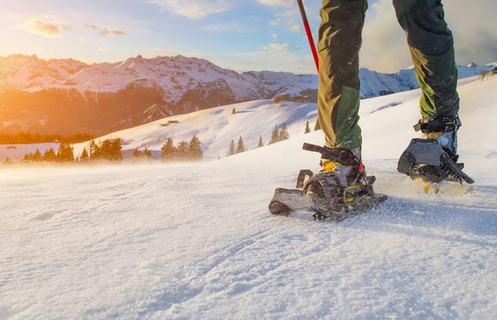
**If I'm looking through this camera, how far away is the hiking boot at (337, 178)? Tell me briefly.**
The distance from the camera to the hiking boot at (337, 178) is 1.5 meters.

**please estimate depth for the snowshoe deck at (318, 213)
Tell me briefly.**
The snowshoe deck at (318, 213) has a depth from the camera of 1.4 meters.

